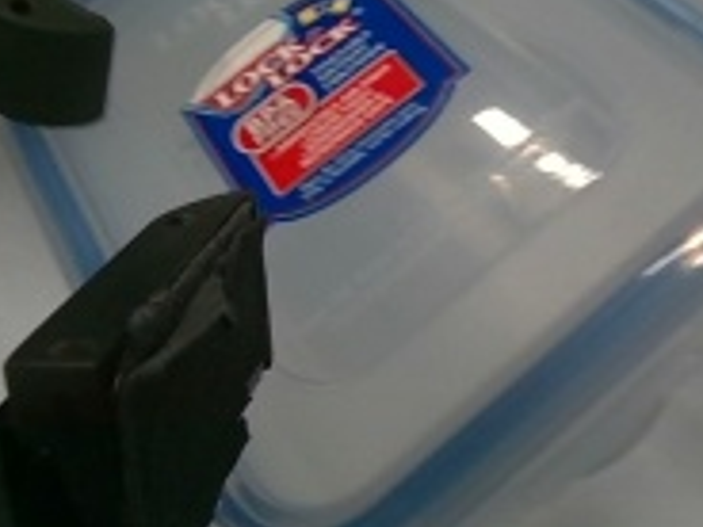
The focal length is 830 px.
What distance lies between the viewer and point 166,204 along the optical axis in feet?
0.420

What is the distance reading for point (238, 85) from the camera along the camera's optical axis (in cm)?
13.1

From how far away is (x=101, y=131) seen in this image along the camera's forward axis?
14.0 cm

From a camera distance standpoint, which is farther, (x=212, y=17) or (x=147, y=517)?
(x=212, y=17)

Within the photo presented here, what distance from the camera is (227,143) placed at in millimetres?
127

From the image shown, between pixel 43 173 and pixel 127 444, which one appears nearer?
pixel 127 444

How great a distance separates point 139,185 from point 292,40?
3.2 cm

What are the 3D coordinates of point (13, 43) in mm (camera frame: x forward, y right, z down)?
(125, -47, -31)

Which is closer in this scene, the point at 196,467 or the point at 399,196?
the point at 196,467

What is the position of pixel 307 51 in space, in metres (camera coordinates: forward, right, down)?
(0.127, -0.006, -0.032)

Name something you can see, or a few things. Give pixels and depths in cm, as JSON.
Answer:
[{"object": "red-and-blue sticker", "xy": [326, 116], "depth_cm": 12.1}]

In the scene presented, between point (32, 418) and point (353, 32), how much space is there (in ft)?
0.250

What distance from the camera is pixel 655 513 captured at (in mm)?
129

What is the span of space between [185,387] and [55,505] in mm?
13

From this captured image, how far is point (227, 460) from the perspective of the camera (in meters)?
0.088

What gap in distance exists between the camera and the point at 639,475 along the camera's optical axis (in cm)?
13.2

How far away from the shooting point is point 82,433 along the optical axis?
0.070 m

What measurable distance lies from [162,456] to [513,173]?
0.180 feet
